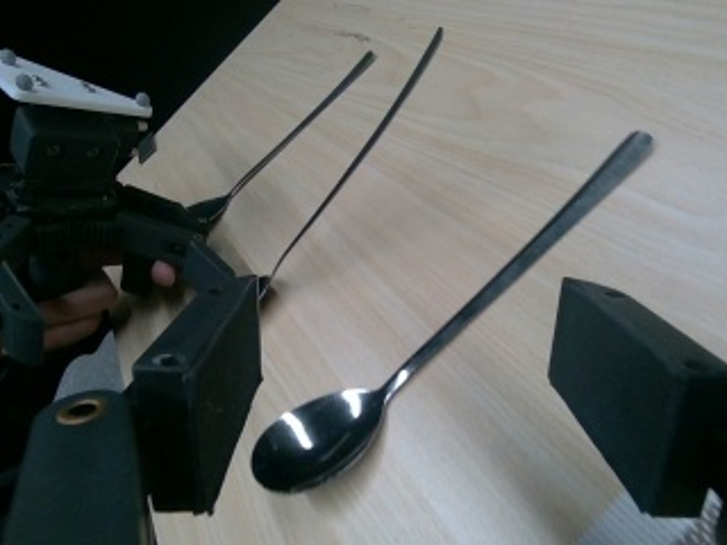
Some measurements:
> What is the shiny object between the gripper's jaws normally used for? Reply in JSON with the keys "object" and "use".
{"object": "spoon", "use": "stirring, scooping or eating food"}
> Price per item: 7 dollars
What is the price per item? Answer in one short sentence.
The price per item is 7 dollars.
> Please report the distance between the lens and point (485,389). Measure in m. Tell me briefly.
Its depth is about 0.163 m.
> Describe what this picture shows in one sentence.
Long-handled metal spoons lie on a pale wood-grain tabletop, with black gripper jaws in the foreground and another black device held by a hand at the left.
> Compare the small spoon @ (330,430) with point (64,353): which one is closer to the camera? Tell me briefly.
The small spoon @ (330,430) is closer.
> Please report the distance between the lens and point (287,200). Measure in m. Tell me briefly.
Approximately 0.289 m.
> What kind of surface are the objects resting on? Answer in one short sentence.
They are resting on a light surface with a wood-grain pattern.
